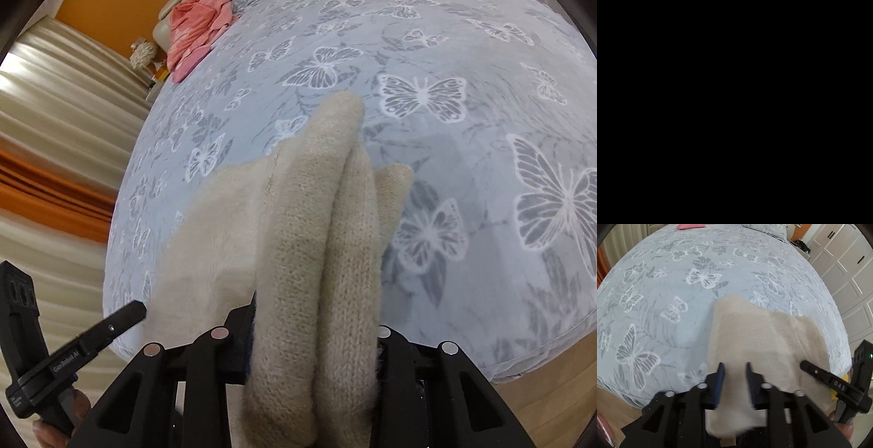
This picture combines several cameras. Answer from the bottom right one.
Looking through the camera, point 753,289 is about 0.34 m away.
From the lens, the butterfly bedsheet @ 682,275 is about 0.29 m away.
The Euclidean distance from the butterfly bedsheet @ 682,275 to point 687,373 measures 0.30 m.
Of point 792,271 and point 652,308, the camera is closer to point 652,308.
Comparing point 819,311 and point 818,376, the more distant object is point 819,311.
The image puts point 805,368 at a depth of 0.17 m.
The image puts point 687,373 at a depth of 0.20 m.
The Euclidean distance from point 818,376 to point 819,311 measures 0.45 m.
